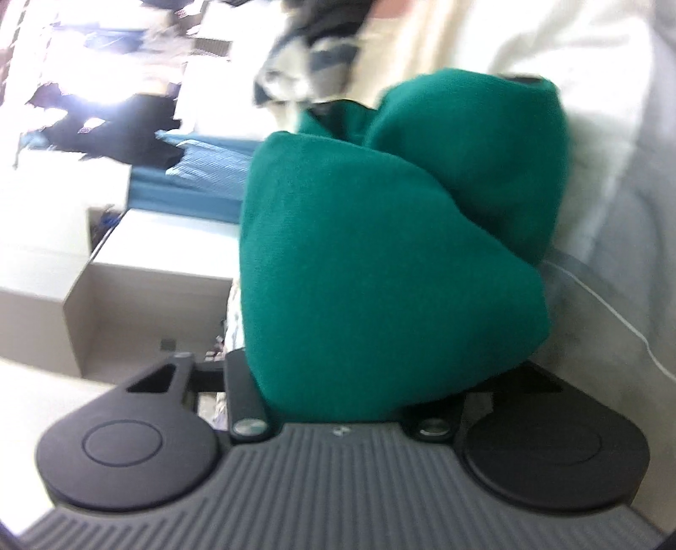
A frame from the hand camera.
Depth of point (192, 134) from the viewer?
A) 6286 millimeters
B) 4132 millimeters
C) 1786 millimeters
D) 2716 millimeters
C

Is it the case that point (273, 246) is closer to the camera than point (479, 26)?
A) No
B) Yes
B

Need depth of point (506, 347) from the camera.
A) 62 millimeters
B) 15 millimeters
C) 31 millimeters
A

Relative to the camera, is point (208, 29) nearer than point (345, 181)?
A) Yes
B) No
B

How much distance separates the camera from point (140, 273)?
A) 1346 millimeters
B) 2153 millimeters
A

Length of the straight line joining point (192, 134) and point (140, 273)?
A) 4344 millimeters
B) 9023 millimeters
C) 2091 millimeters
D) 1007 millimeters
D

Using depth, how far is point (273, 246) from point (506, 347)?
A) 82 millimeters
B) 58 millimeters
B

